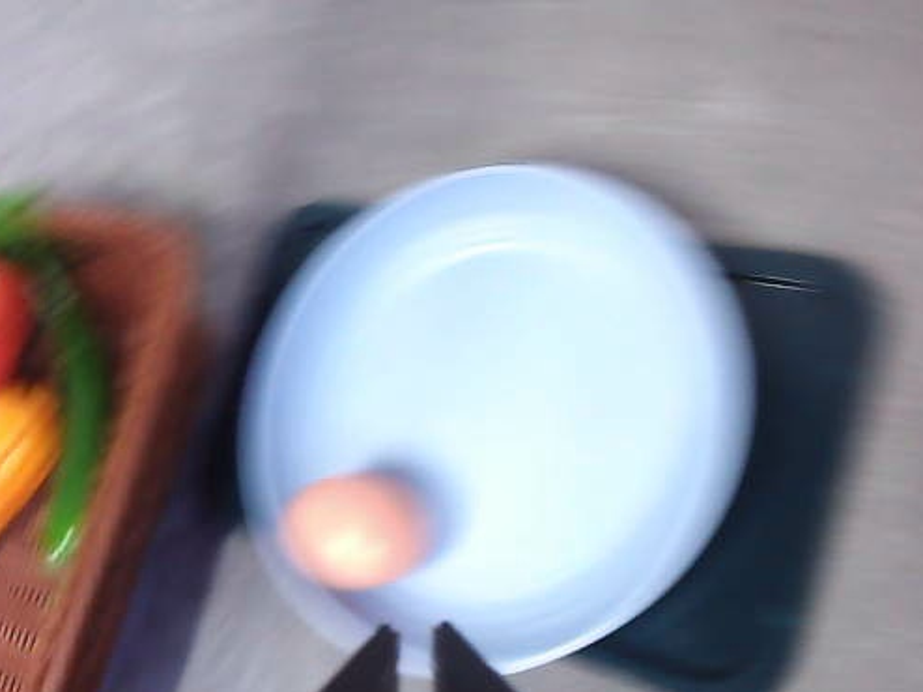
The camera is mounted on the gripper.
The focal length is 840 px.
- Along the viewing direction, how far away is the light-blue plate?
- Along the camera's viewing axis, the light-blue plate is 13 inches out.
- What's the grasp width for the small smooth brownish-pink oval egg?
- From the image, the width of the small smooth brownish-pink oval egg is estimated at 2 inches.
